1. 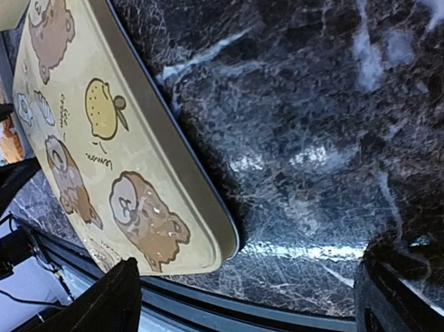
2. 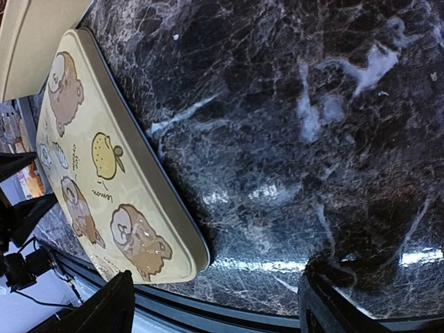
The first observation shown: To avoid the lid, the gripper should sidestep right.
